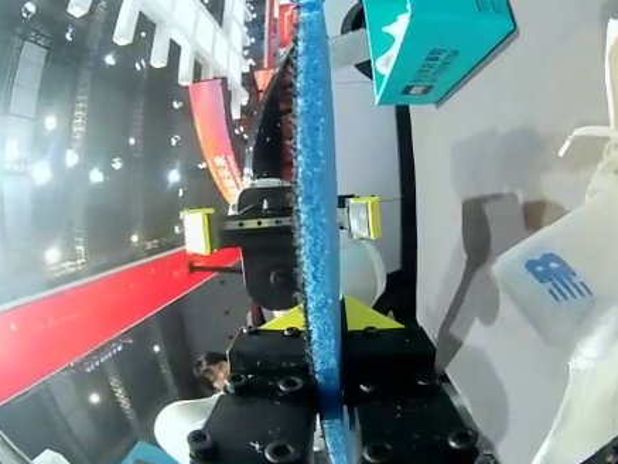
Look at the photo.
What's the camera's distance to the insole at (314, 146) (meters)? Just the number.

0.07

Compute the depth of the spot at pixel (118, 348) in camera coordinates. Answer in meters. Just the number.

4.80

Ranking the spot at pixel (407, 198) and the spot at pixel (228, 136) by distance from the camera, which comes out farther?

spot at pixel (228, 136)

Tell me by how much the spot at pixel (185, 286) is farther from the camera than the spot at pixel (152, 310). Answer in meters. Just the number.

0.94

